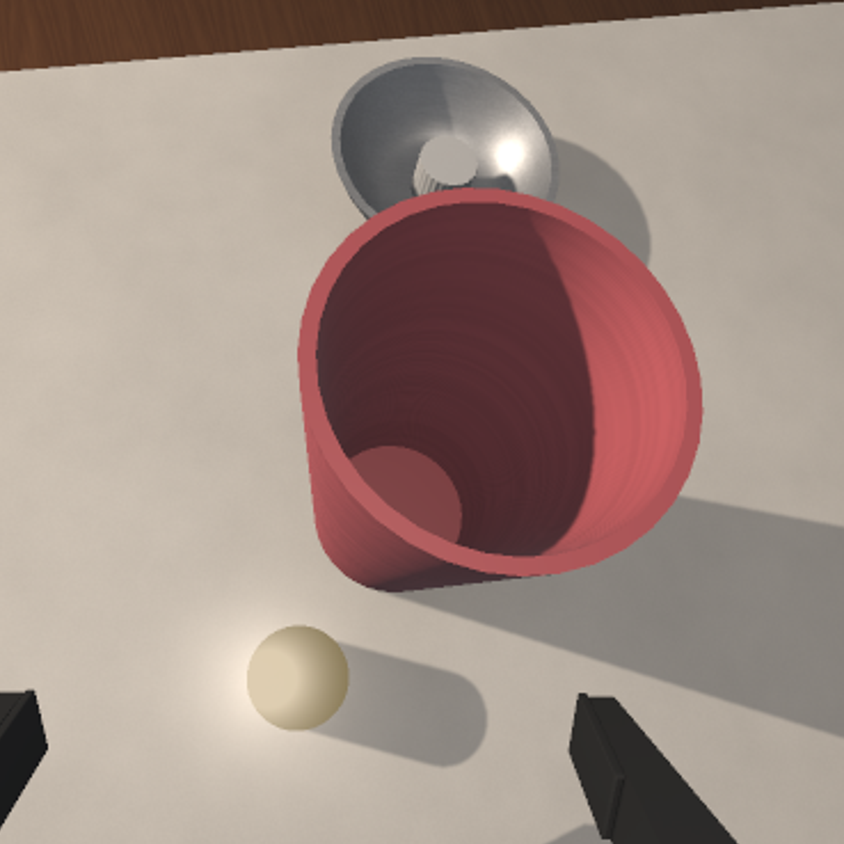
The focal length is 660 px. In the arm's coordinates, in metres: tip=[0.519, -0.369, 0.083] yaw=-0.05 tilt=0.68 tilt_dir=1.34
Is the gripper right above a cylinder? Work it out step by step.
Cylinder: at (298, 678)
Where the gripper would land if it went straight down: (294, 708)
Offset right in the image ≈ 0.001 m
Offset up in the image ≈ 0.007 m
Image right, in the arm's axes = (cos(yaw), sin(yaw)) = (cos(-0.05), sin(-0.05)) = (0.999, -0.050)
Image up, in the arm's axes = (-sin(yaw), cos(yaw)) = (0.050, 0.999)
Move = offset right × image right + offset up × image up = 0.001 × (0.999, -0.050) + 0.007 × (0.050, 0.999) = (0.001, 0.007) m
Goal = tip + move = (0.519, -0.369) + (0.001, 0.007) = (0.520, -0.362) m
Length of the move = √(0.001² + 0.007²) = 0.007 m
Lined up (within 0.02 m)? 0.007 < 0.02, so yes
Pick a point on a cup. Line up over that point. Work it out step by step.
Cup: at (490, 394)
Where the gripper would land if it went straight down: (294, 708)
Offset right in the image ≈ 0.047 m
Offset up in the image ≈ 0.079 m
Image right, in the arm's axes = (cos(yaw), sin(yaw)) = (cos(-0.05), sin(-0.05)) = (0.999, -0.050)
Image up, in the arm's axes = (-sin(yaw), cos(yaw)) = (0.050, 0.999)
Move = offset right × image right + offset up × image up = 0.047 × (0.999, -0.050) + 0.079 × (0.050, 0.999) = (0.051, 0.077) m
Goal = tip + move = (0.519, -0.369) + (0.051, 0.077) = (0.570, -0.292) m
Length of the move = √(0.051² + 0.077²) = 0.092 m
Lined up before the move (within 0.02 m)? 0.092 ≥ 0.02, so no
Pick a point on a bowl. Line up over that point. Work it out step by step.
Bowl: at (426, 110)
Where the gripper would land if it went straight down: (294, 708)
Offset right in the image ≈ 0.042 m
Offset up in the image ≈ 0.209 m
Image right, in the arm's axes = (cos(yaw), sin(yaw)) = (cos(-0.05), sin(-0.05)) = (0.999, -0.050)
Image up, in the arm's axes = (-sin(yaw), cos(yaw)) = (0.050, 0.999)
Move = offset right × image right + offset up × image up = 0.042 × (0.999, -0.050) + 0.209 × (0.050, 0.999) = (0.052, 0.207) m
Goal = tip + move = (0.519, -0.369) + (0.052, 0.207) = (0.571, -0.162) m
Length of the move = √(0.052² + 0.207²) = 0.213 m
Lined up before the move (within 0.02 m)? 0.213 ≥ 0.02, so no
